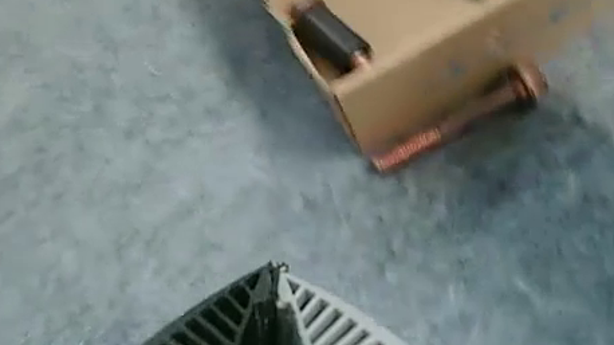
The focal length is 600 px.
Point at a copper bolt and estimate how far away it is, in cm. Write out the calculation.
Position in the image: (524, 85)
Opposite edges: (390, 171), (542, 73)
Span in the image = sqrt((542 - 390)^2 + (171 - 73)^2) = 181 px
Real span ≈ 7.0 cm
Depth = focal length * real span / span in the image = 600 * 7.0 / 181 = 23.2 cm
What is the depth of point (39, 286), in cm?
28.3
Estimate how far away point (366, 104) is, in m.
0.227
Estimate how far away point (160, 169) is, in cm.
29.0
